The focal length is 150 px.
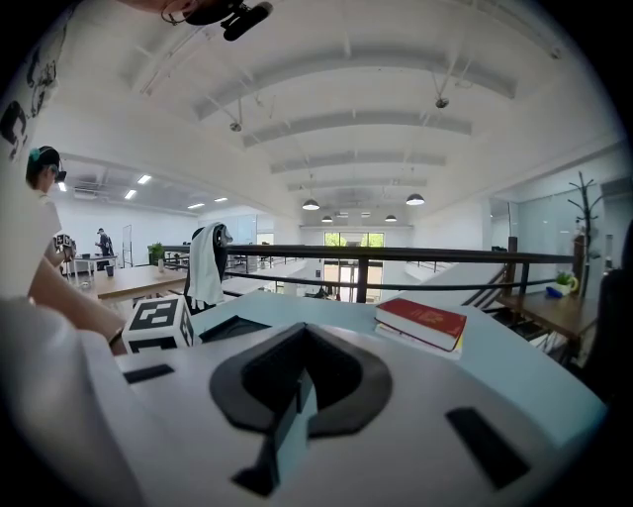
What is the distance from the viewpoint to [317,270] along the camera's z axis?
7.46 meters

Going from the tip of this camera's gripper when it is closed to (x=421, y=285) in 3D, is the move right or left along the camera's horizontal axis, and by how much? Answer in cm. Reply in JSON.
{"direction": "right", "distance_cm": 68.9}

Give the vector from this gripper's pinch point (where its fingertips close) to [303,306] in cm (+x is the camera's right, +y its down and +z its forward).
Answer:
(-3.6, 20.1, 56.8)

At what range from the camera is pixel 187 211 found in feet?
17.01

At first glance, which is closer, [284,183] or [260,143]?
[260,143]

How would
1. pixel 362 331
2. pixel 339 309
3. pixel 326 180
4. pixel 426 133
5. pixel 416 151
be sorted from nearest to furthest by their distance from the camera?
pixel 362 331
pixel 339 309
pixel 426 133
pixel 416 151
pixel 326 180

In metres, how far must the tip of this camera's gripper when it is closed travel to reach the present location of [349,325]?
0.45

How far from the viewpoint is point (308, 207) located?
14.325 feet

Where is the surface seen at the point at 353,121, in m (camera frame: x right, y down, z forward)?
(0.912, -2.888, 2.607)

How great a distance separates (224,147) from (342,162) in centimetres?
336.4

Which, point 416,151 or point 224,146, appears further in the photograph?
point 416,151

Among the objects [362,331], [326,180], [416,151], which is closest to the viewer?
[362,331]

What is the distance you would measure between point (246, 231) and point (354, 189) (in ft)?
15.60

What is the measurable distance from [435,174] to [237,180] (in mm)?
6369

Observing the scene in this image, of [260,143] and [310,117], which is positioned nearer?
[310,117]

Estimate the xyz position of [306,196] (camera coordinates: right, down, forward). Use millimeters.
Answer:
(-276, -2492, 6438)

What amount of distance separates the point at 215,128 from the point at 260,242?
4.16m

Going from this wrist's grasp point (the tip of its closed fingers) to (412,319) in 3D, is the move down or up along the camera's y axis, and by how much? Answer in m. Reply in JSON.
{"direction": "down", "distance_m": 0.153}

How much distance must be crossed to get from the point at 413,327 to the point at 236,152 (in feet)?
15.14

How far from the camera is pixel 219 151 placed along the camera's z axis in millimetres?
2722

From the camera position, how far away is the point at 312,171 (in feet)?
16.04

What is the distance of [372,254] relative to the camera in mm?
822

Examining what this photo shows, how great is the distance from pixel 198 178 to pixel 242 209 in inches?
122.29

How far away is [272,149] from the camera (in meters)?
3.71

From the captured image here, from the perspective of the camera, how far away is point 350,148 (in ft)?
12.21

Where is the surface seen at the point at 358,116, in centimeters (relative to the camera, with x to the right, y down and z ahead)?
(101.3, -297.4, 252.0)

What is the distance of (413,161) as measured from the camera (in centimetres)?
365.1
